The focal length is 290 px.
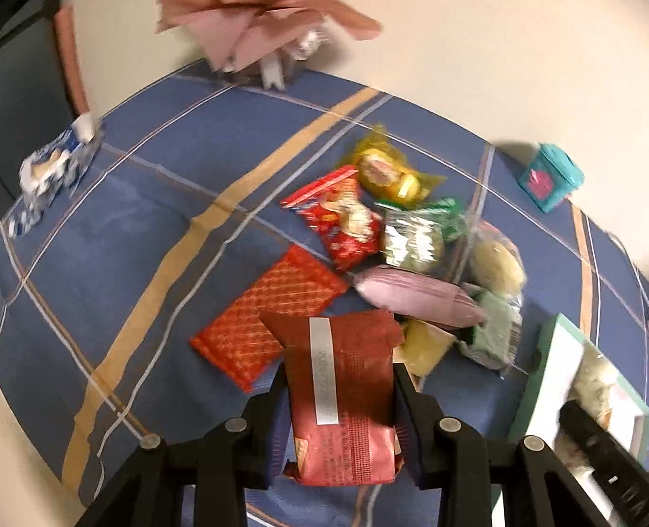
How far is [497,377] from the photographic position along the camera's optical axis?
21.0 cm

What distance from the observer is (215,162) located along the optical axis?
1.001 feet

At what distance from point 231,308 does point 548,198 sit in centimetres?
44.1

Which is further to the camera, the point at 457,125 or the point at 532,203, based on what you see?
the point at 457,125

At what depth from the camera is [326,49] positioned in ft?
1.439

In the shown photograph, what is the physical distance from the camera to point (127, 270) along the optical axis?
22.4cm

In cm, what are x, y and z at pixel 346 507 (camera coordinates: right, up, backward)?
(1.3, -16.7, -14.7)

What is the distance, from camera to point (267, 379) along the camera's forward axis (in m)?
0.192

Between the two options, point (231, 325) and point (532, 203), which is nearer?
point (231, 325)

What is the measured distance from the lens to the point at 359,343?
102 mm

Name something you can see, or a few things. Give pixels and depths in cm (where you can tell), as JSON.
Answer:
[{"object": "yellow wrapped sweet", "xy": [388, 171], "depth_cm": 26.7}, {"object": "red patterned pouch", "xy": [270, 317]}, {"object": "blue checked tablecloth", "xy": [129, 237], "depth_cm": 24.2}, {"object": "dark red snack packet", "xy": [341, 397], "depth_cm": 9.2}, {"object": "red bag", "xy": [341, 219], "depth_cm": 23.9}, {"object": "pink-purple packet", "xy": [421, 299], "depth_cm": 18.9}]

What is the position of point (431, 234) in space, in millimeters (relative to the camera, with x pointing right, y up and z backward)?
(88, 26, -228)

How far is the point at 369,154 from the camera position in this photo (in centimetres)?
28.0

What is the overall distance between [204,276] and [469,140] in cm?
44.1

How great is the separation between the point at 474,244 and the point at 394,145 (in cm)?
19.4

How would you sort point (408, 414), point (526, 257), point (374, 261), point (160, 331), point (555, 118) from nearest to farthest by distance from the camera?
point (408, 414) → point (160, 331) → point (374, 261) → point (526, 257) → point (555, 118)

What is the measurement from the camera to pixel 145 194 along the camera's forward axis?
27.2 centimetres

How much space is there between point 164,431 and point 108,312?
0.116 metres
